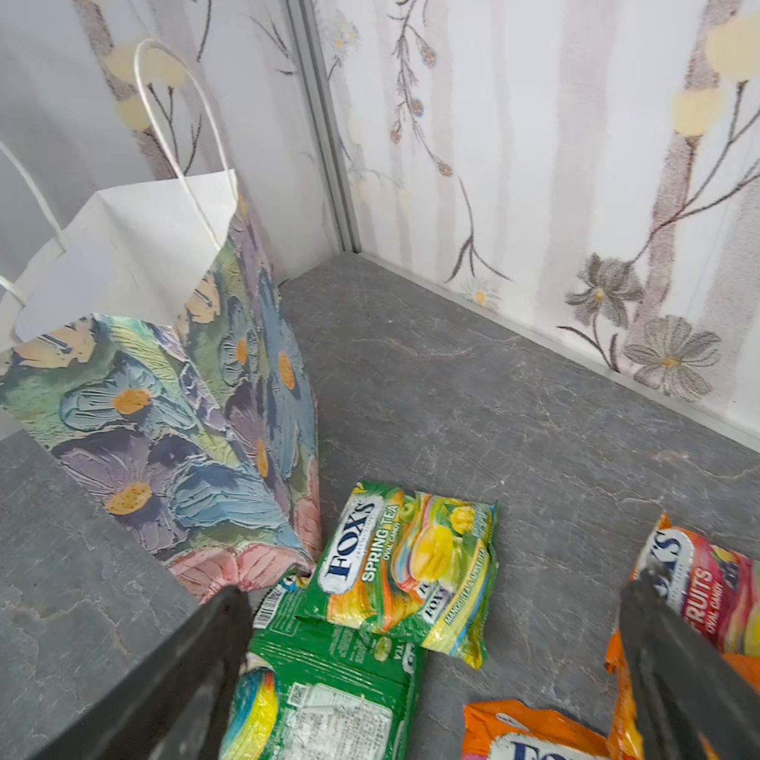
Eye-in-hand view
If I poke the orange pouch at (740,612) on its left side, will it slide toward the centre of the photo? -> no
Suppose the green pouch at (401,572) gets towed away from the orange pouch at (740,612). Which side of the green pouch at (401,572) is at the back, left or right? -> right
